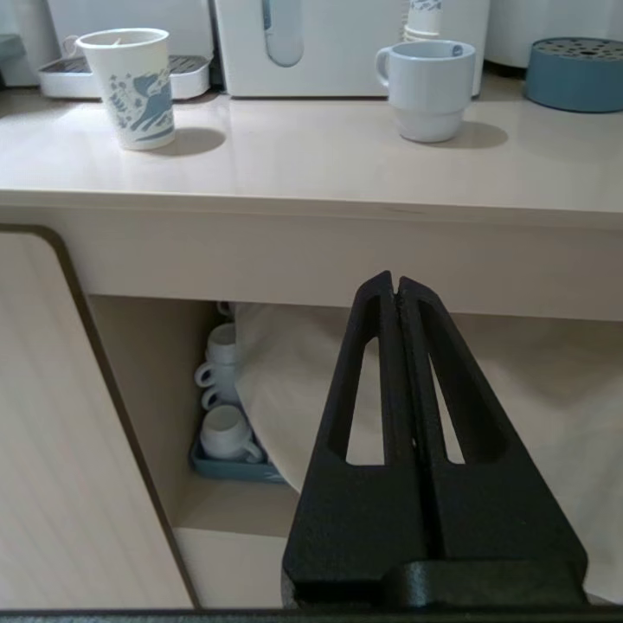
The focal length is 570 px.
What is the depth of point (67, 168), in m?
0.485
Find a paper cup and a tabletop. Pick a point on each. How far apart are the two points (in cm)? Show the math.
Paper cup: at (132, 86), depth ≈ 47.7 cm
Tabletop: at (346, 165), depth ≈ 48.2 cm
Difference across the image ≈ 19.3 cm
Depth difference = 48.2 - 47.7 = 0.5 cm
Straight-line distance = √(difference across the image² + depth difference²) = √(19.3² + 0.5²) = 19.3 cm
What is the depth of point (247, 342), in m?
0.786
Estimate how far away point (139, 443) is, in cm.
65.4
